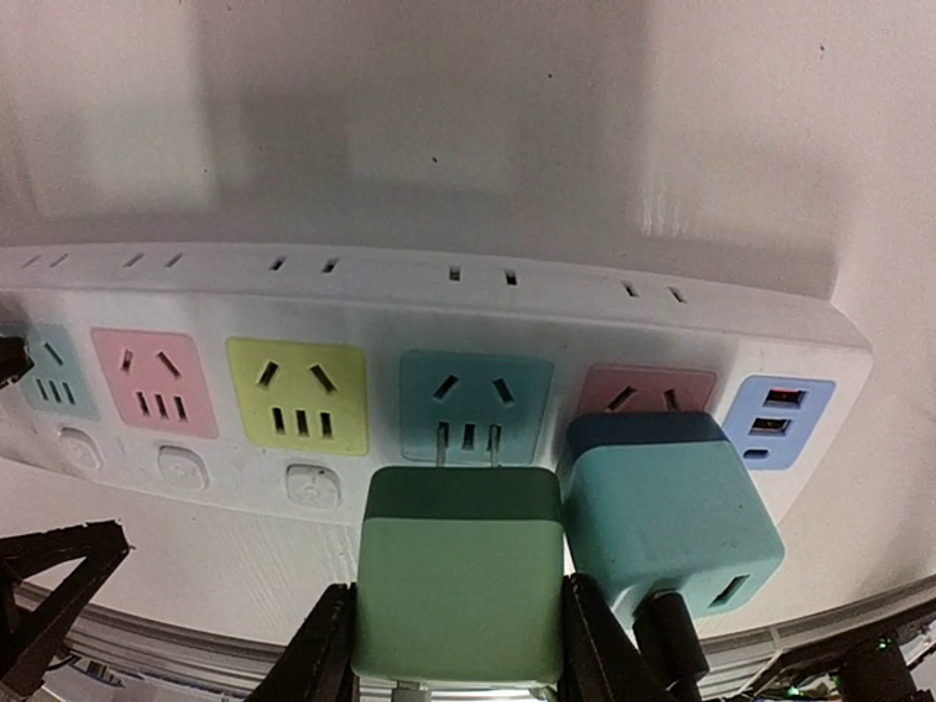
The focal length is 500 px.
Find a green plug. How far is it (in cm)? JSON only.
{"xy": [459, 593], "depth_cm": 8.7}
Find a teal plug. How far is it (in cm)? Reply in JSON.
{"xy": [670, 519], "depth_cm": 9.2}
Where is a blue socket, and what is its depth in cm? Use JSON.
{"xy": [476, 398], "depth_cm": 11.4}
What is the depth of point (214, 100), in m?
0.105
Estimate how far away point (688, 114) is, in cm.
10.5
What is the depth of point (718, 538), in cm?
8.8
